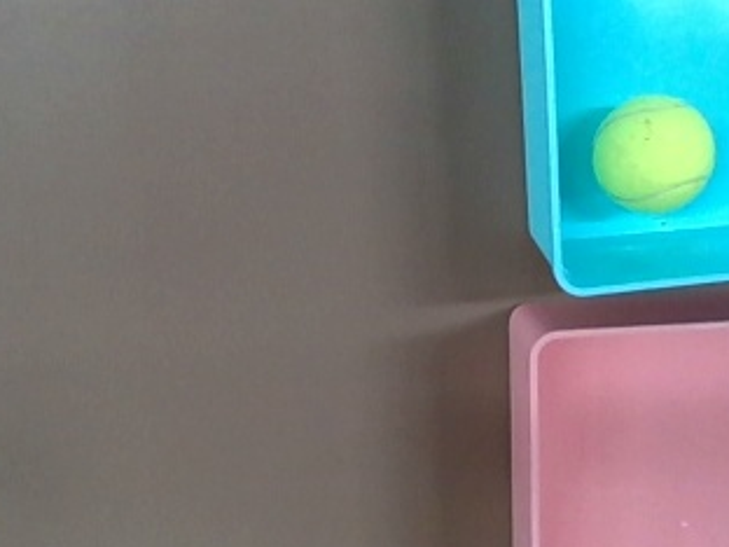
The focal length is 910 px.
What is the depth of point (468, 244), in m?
0.552
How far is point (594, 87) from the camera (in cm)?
53.6
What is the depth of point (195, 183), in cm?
54.7
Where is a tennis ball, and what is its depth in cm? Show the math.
Location: (657, 148)
Edge pixels: (594, 155), (713, 155)
Apparent span = 713 - 594 = 119 px
Actual span ≈ 6.3 cm
Depth = focal length * actual span / apparent span = 910 * 6.3 / 119 = 48.2 cm
